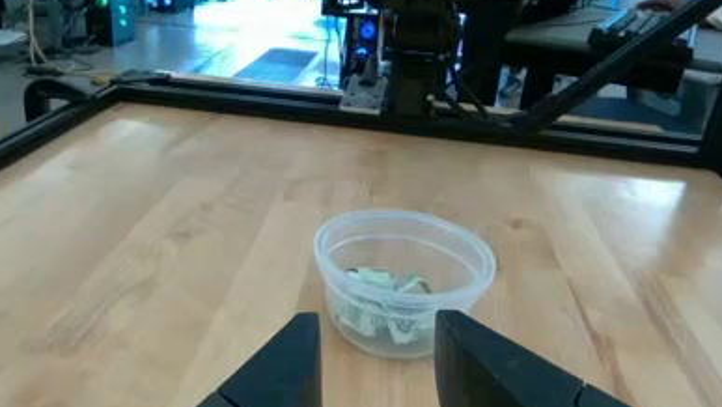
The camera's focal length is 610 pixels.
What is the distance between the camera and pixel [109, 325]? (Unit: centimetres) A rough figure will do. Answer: Roughly 35 cm.
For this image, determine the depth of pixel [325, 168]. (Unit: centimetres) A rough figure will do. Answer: Roughly 61 cm.
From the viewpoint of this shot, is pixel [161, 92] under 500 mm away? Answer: Nope.
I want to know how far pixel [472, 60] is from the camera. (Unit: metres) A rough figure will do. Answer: Roughly 1.10 m.
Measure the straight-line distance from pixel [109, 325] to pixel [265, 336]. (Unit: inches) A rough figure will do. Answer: Roughly 4 in.
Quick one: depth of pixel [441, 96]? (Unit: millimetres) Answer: Roughly 759 mm.
